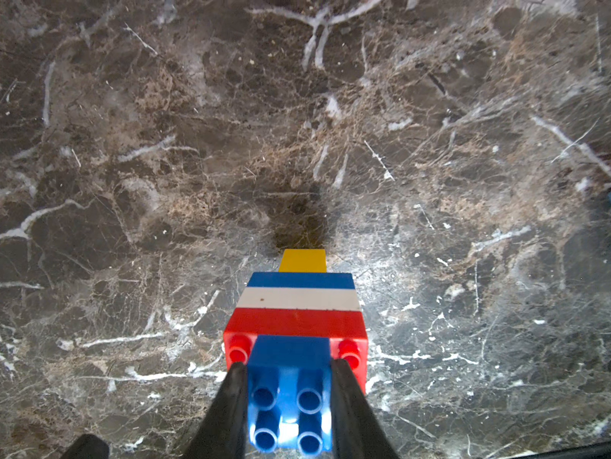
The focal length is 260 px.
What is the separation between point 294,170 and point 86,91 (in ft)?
0.504

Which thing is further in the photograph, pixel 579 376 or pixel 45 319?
pixel 579 376

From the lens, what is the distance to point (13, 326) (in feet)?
0.719

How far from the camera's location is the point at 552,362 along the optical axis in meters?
0.236

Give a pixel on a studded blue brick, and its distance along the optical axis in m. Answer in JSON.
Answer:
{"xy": [287, 397], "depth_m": 0.093}

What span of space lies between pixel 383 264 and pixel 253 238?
105 mm

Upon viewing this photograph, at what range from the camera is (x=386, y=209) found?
0.196m

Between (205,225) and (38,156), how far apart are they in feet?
0.433

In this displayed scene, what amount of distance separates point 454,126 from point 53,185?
29.7 centimetres

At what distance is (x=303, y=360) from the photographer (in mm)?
95

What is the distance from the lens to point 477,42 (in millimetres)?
168

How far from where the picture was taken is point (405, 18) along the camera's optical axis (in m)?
0.163

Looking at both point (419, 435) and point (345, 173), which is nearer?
point (345, 173)

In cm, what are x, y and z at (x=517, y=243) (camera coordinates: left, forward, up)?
(-16.0, 20.5, -1.0)

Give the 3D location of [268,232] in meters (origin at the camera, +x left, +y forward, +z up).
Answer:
(0.030, 0.199, -0.002)

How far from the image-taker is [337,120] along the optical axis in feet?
0.584

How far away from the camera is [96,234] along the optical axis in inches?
7.76

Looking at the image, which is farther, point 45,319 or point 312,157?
point 45,319

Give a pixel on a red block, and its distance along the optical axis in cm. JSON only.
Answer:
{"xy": [299, 318], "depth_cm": 11.8}

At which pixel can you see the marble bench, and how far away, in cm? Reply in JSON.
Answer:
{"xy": [123, 158], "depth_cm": 18.2}
